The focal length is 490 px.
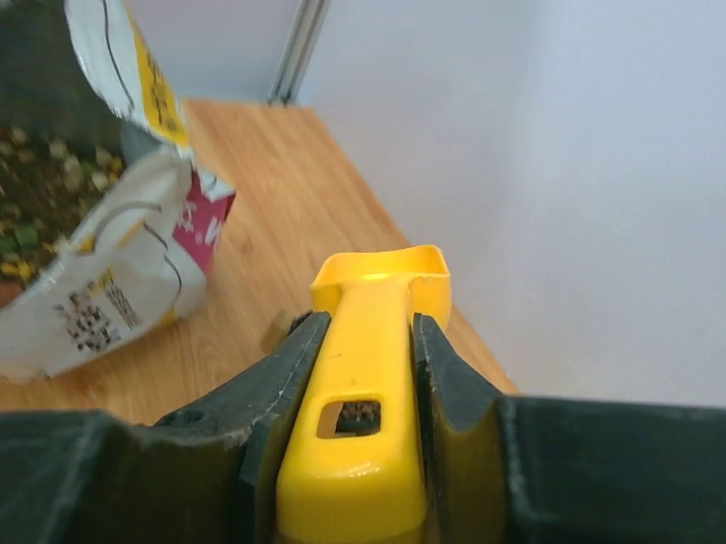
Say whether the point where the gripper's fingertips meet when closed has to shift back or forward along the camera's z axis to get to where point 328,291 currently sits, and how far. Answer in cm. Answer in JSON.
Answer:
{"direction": "forward", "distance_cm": 2.2}

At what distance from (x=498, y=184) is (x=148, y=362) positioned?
16.64 inches

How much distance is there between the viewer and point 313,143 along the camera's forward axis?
790mm

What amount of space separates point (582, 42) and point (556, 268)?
0.235 meters

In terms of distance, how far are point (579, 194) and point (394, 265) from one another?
1.259 feet

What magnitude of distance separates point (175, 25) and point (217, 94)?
13.4 cm

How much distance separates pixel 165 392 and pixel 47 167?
0.671 feet

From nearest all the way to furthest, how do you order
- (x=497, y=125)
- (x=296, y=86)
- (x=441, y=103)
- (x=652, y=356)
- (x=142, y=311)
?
(x=142, y=311) < (x=652, y=356) < (x=497, y=125) < (x=441, y=103) < (x=296, y=86)

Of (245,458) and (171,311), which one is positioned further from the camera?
(171,311)

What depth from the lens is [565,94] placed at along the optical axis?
0.498m

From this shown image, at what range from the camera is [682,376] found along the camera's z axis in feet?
1.478

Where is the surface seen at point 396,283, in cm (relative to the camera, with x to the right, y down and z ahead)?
(1.1, 0.4, 16.2)

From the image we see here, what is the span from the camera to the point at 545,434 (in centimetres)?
3.2

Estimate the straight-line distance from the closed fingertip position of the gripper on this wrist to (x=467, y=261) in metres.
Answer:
0.503

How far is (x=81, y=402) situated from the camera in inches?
15.42

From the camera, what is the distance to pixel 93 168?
400mm

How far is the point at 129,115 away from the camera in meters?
0.248

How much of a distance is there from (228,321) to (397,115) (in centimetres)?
38.3

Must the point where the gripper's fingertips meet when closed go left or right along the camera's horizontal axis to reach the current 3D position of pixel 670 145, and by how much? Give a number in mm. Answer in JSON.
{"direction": "right", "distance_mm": 282}

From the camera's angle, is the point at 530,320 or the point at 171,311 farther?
the point at 530,320

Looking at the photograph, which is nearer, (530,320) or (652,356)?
(652,356)

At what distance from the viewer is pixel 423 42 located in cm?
63.5

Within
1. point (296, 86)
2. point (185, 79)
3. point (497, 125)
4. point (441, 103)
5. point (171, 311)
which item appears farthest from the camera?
point (296, 86)

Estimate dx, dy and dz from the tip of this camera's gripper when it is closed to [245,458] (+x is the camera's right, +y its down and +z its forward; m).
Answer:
(-0.016, 0.007, -0.085)

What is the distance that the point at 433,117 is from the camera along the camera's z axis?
2.101ft

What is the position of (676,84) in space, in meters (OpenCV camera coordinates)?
(0.282, -0.169, 0.419)

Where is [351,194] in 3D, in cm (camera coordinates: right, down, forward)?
(-1.7, -11.7, 73.7)
